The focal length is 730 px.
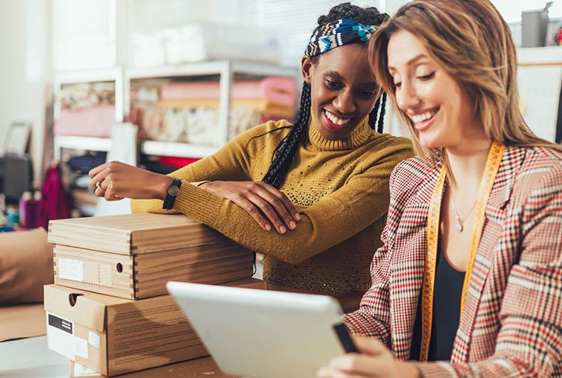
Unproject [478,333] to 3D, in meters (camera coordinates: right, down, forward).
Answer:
(0.27, 0.20, 0.97)

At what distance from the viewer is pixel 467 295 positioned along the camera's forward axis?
1020 millimetres

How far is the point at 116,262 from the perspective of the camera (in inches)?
47.4

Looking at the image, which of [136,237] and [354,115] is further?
[354,115]

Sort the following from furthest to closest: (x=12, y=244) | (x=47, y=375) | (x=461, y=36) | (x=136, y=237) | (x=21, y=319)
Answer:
(x=12, y=244), (x=21, y=319), (x=47, y=375), (x=136, y=237), (x=461, y=36)

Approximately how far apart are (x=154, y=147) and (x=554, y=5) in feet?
7.79

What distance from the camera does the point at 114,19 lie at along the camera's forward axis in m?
5.25

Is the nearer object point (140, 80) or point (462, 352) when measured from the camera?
point (462, 352)

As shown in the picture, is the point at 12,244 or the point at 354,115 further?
the point at 12,244

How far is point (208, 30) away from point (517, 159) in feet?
9.65

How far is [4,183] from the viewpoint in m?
5.96

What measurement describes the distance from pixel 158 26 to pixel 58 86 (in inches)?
44.7

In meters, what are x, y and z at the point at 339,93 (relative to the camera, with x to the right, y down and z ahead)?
(0.12, -0.20, 1.49)

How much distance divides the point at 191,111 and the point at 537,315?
3.26m

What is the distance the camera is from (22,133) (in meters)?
6.07

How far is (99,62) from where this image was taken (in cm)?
554

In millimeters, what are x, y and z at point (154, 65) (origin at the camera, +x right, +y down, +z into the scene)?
(-731, -713, 4254)

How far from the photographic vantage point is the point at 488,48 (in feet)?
3.29

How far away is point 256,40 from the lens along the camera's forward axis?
3842 mm

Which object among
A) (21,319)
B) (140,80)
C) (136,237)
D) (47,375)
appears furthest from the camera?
(140,80)

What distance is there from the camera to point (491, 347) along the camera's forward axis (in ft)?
3.18

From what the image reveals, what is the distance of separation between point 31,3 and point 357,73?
519cm

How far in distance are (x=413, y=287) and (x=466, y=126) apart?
262 millimetres
